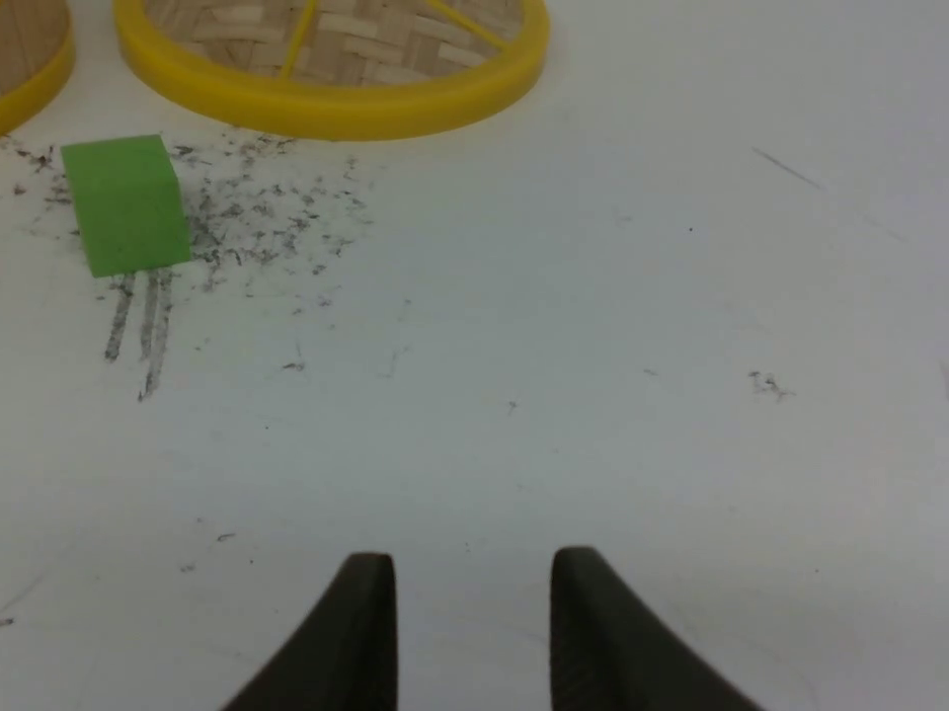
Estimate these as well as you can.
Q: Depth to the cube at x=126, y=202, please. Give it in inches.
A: 12.4 in.
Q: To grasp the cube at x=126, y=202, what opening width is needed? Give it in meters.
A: 0.036 m.
